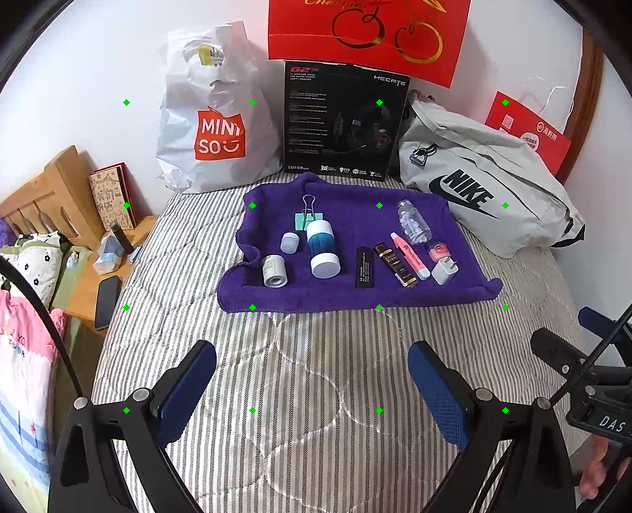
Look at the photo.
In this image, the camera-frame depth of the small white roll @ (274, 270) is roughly 11.4 inches.
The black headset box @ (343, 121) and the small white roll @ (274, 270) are 11.7 inches apart.
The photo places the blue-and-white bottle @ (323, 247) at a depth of 12.1 inches.
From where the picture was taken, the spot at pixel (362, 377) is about 9.5 inches away.
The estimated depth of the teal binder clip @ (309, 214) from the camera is 14.4 inches.
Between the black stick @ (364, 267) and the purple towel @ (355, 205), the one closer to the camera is the black stick.
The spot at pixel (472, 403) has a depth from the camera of 2.3 inches.
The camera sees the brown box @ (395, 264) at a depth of 12.9 inches.
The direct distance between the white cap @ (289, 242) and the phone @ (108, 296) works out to 20.1 inches.
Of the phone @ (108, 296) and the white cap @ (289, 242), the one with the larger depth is the phone.
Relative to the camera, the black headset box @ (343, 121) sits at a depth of 15.4 inches.
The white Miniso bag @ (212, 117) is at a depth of 12.1 inches.
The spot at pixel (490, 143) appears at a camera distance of 13.1 inches.
